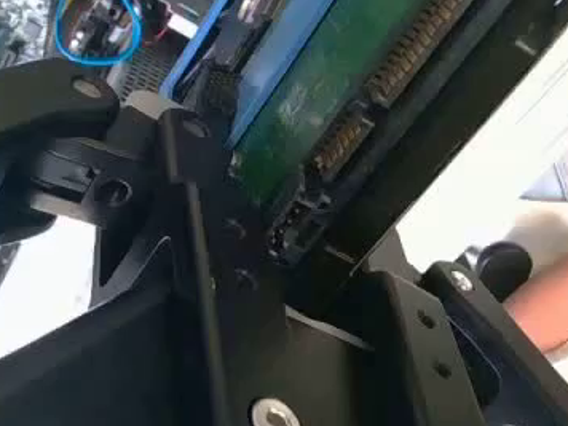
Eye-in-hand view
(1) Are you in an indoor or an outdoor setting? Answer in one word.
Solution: Indoor
(2) What distance is the surface at (433,117) from the camera at?
Solution: 9.5 cm.
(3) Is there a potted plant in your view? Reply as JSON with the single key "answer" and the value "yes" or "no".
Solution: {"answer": "no"}
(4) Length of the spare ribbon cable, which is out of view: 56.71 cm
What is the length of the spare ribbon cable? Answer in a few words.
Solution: 56.71 cm
(5) What's the length of the vector from the point at (362,72) to the surface at (434,385)?
Solution: 4.7 cm.
(6) Does the camera see the point at (362,72) from a shorter distance than the surface at (189,5)?
Solution: Yep.
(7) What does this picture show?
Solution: A close-up of a black gripper at a green circuit board with dark connectors, with a blue cable in the background and a bit of someone's skin at the right edge.
(8) Tell me the distance from the viewpoint to the surface at (118,205).
Solution: 10.6 cm.
